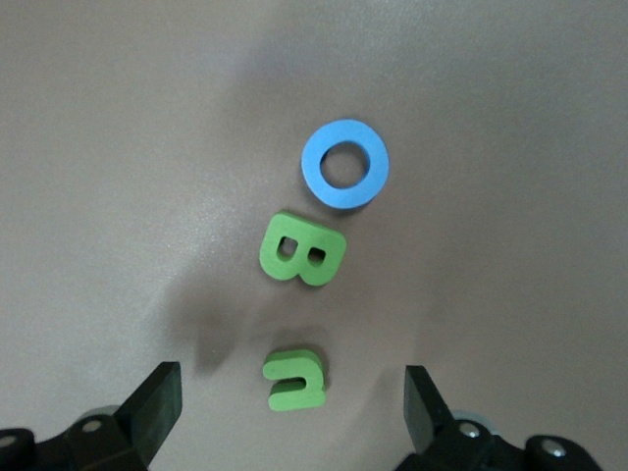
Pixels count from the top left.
1. How far am I from the small green letter located at column 294, row 379, measured at the fingertips in centimetres?
approx. 0.2 cm
